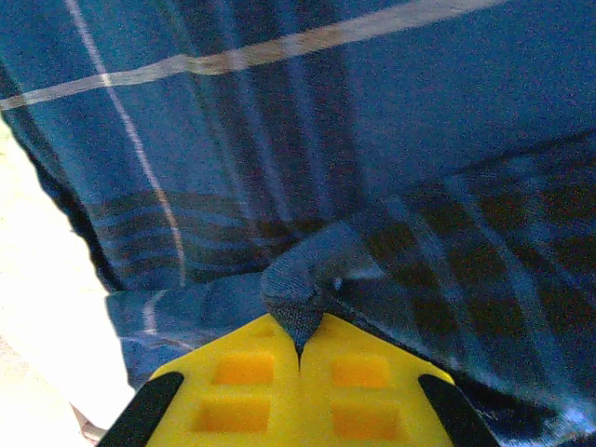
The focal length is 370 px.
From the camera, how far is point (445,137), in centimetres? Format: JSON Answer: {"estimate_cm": 9.0}
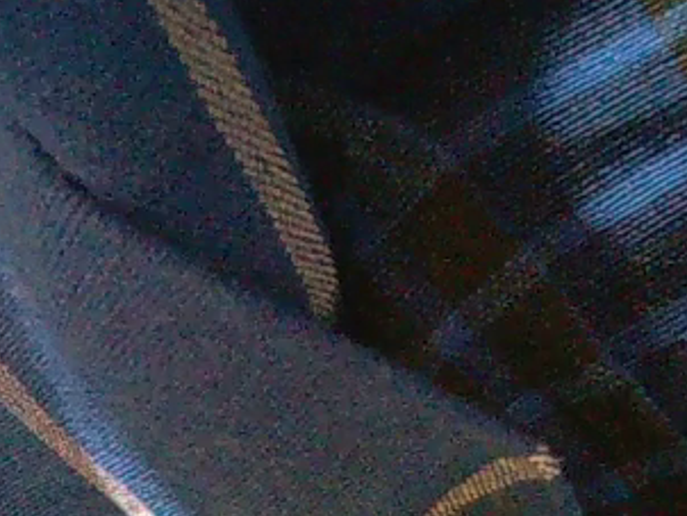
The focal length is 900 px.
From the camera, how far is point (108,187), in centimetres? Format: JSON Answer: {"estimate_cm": 7.2}
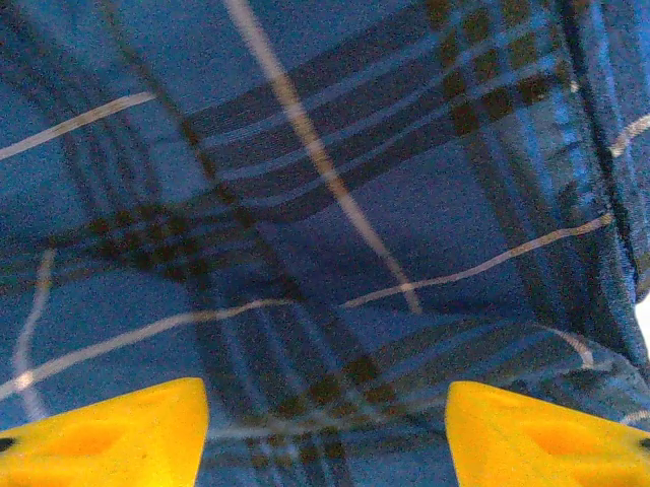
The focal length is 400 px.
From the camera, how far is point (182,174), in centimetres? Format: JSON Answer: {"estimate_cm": 13.6}
